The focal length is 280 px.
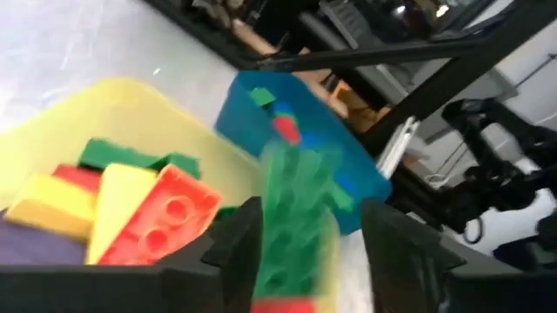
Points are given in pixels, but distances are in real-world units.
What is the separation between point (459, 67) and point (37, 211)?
439 millimetres

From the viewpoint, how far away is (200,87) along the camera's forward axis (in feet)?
1.098

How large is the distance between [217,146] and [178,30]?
0.846 feet

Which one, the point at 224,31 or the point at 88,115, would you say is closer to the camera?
the point at 88,115

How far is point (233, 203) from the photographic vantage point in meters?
0.217

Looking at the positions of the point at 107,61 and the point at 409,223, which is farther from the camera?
the point at 107,61

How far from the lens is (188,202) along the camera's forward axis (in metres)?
0.139

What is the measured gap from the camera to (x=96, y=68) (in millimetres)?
256

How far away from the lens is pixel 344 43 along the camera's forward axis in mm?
649

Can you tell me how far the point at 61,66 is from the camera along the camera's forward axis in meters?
0.235

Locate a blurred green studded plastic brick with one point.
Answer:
[293,222]

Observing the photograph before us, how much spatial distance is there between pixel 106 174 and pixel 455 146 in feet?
10.734

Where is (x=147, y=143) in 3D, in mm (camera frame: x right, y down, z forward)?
(-90, -11, 188)

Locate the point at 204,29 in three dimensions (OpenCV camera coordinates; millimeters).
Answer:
(-106, -179, 387)

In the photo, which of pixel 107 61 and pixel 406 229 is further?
pixel 107 61

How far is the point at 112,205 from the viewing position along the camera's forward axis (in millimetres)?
137

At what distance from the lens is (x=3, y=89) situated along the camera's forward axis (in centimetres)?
19.5

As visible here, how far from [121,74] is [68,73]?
0.146 ft
